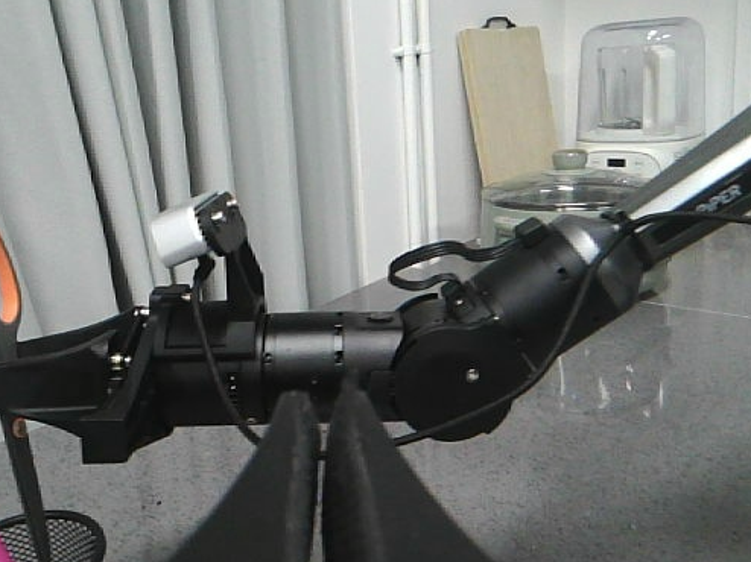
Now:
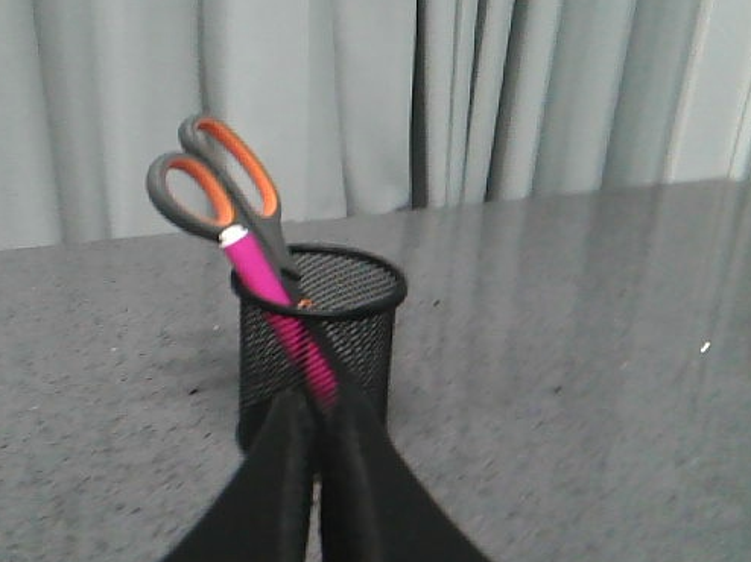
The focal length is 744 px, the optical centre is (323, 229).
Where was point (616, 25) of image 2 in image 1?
[283, 170]
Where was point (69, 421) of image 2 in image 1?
out of view
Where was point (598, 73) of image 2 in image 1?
[279, 213]
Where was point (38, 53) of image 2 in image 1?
out of view
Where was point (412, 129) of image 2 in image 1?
[122, 306]
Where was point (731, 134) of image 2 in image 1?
[404, 229]
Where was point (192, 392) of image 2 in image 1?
out of view
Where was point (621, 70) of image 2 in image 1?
[298, 205]
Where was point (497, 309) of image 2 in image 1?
[220, 484]
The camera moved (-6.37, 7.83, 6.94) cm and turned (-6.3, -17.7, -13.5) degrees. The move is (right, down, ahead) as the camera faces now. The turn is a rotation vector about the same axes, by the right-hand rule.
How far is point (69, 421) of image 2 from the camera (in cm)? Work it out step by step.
In image 1: out of view, so can't triangulate
Depth by eye ≈ 39.9 cm
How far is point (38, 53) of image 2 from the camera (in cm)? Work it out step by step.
In image 1: out of view, so can't triangulate
Depth by eye ≈ 58.8 cm
